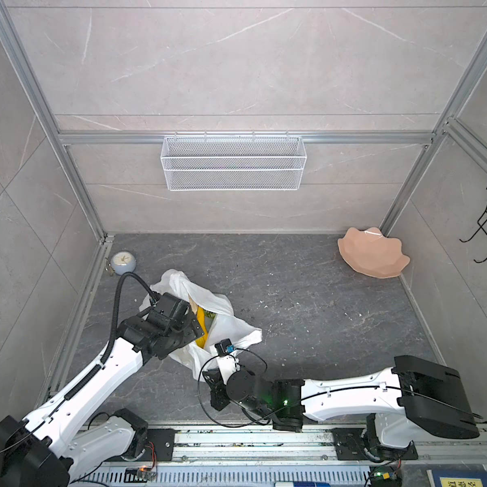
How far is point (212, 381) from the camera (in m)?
0.72
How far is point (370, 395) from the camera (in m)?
0.47
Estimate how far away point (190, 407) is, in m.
0.81
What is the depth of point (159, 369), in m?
0.88
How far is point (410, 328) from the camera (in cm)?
96.3
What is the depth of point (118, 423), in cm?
63.2
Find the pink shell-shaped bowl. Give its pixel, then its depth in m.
(374, 254), 1.141 m
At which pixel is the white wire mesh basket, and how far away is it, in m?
(282, 167), 0.896 m
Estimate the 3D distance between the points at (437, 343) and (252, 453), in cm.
70.7
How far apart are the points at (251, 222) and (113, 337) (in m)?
0.80
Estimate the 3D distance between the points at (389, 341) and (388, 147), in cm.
63.3
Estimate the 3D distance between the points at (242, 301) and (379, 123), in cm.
71.5
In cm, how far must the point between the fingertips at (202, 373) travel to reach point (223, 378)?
9.5
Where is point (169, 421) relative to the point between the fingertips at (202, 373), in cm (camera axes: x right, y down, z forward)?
-9.3, 14.8, 5.1
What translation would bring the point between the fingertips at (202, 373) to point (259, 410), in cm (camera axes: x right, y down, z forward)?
12.8, 1.6, -15.2
